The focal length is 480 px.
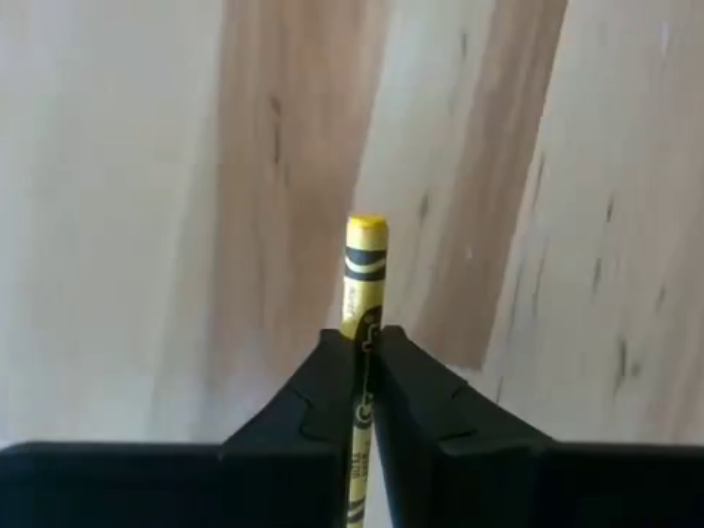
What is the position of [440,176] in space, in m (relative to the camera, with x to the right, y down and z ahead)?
(0.023, -0.023, 0.130)

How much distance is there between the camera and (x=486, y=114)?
0.424 feet

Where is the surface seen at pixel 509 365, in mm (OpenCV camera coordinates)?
(43, 28, 134)

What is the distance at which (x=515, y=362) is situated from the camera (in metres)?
0.134

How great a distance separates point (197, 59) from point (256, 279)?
0.199 feet

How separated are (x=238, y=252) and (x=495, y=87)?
0.266ft

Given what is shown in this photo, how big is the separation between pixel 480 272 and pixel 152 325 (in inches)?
3.58

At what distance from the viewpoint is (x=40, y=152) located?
124mm

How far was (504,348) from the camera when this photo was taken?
0.134 m

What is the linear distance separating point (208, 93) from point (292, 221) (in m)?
0.041

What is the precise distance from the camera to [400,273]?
131 mm

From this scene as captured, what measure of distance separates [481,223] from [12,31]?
0.137m

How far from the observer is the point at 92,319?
12.8cm

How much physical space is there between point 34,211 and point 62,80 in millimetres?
36

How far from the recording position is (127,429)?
0.130 metres

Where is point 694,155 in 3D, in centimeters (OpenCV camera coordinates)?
(9.0, -2.9, 13.2)

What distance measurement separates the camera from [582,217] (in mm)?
132

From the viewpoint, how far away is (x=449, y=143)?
12.9 cm
